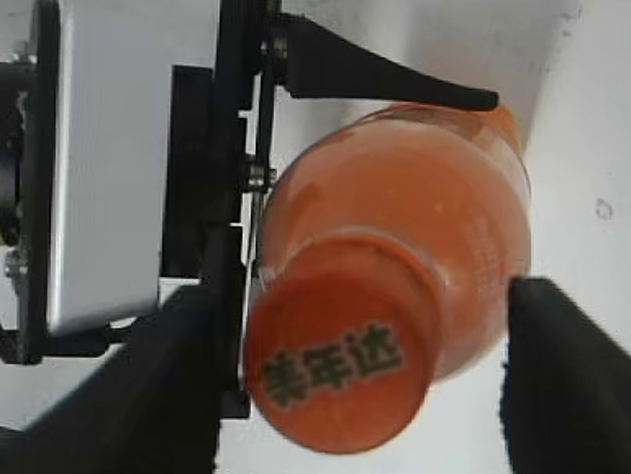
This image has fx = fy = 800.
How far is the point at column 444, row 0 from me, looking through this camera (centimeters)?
Approximately 33.3 centimeters.
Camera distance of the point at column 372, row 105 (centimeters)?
The point at column 372, row 105 sits about 34.8 centimeters away.
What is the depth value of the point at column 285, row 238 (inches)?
6.6 inches from the camera.
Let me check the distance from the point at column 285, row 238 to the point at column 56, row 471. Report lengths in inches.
I get 3.7 inches.
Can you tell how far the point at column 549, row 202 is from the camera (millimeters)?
Depth: 339 millimeters.
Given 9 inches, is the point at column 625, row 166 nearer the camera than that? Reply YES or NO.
NO.
